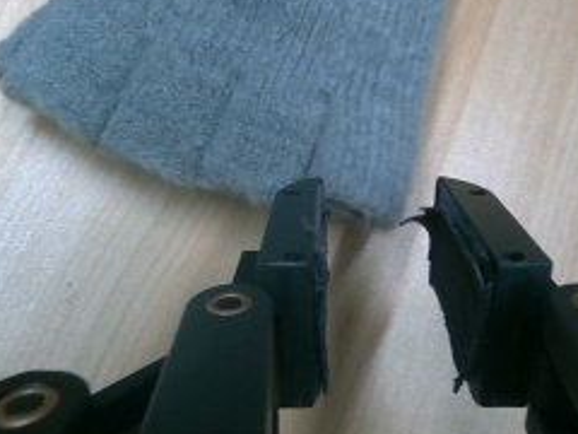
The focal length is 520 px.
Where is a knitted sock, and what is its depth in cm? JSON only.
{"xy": [225, 59], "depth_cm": 13.3}
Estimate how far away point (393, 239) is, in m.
0.131
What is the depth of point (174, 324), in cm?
11.7
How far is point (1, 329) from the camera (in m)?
0.110
